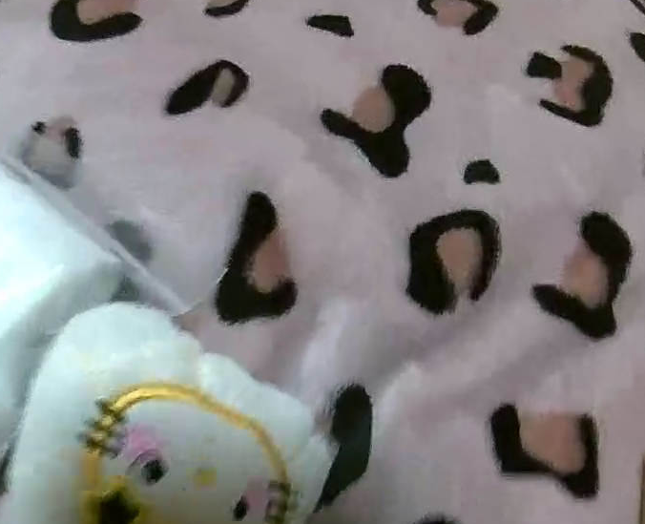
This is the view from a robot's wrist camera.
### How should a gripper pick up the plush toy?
Grip its soft body gently and avoid pulling on the stitched face details.

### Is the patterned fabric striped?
No, it has leopard-style spots.

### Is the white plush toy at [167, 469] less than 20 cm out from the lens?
yes

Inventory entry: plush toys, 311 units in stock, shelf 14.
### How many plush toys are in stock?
311 units

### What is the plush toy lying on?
The white plush toy is on a pale pink fabric with dark spots.

